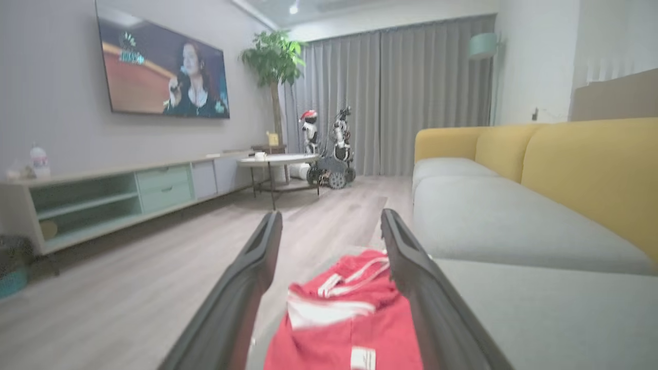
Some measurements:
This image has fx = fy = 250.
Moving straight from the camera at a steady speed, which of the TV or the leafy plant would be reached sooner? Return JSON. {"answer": "the TV"}
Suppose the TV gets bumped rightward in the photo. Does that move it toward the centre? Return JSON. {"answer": "yes"}
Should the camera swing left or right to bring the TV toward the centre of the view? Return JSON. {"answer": "left"}
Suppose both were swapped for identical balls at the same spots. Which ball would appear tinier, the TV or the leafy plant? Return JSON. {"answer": "the leafy plant"}
